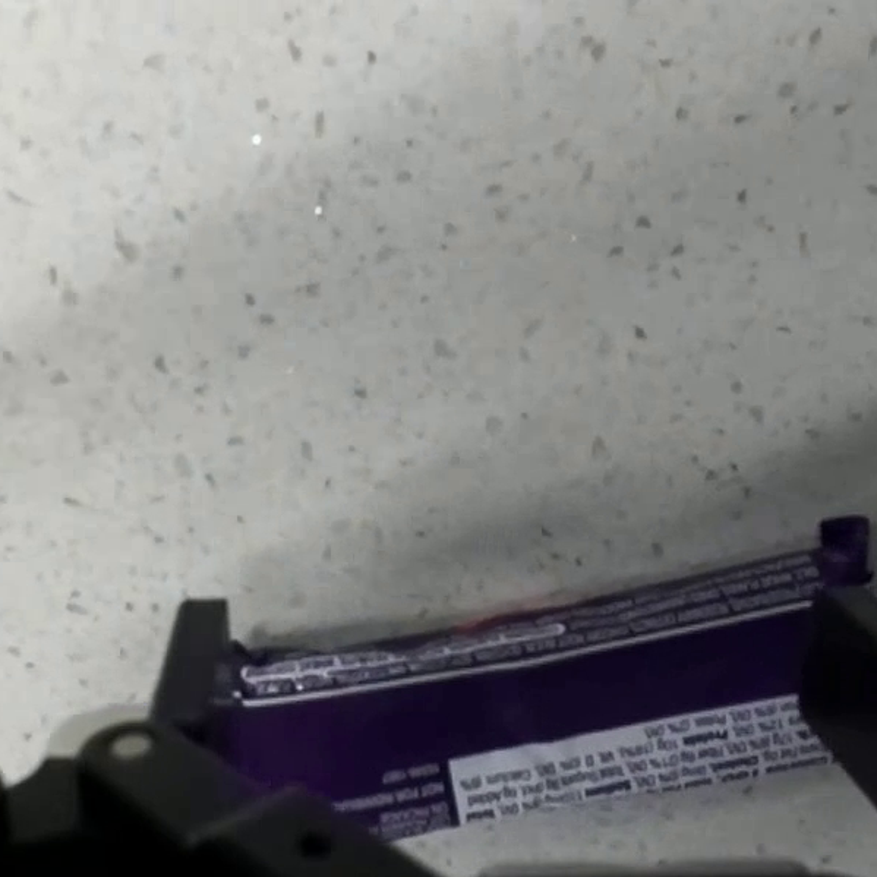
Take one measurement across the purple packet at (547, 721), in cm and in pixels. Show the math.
True size ≈ 3.7 cm
Edge pixels: (524, 611), (565, 806)
Size in the image = sqrt((565 - 524)^2 + (806 - 611)^2) = 199 px
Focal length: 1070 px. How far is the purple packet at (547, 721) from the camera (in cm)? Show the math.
Depth = focal length * true size / size in the image = 1070 * 3.7 / 199 = 19.9 cm
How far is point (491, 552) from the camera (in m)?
0.20
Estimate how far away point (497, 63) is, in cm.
16.7
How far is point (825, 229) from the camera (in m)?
0.18
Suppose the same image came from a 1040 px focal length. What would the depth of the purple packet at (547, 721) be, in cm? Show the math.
Depth = focal length * true size / size in the image = 1040 * 3.7 / 199 = 19.3 cm
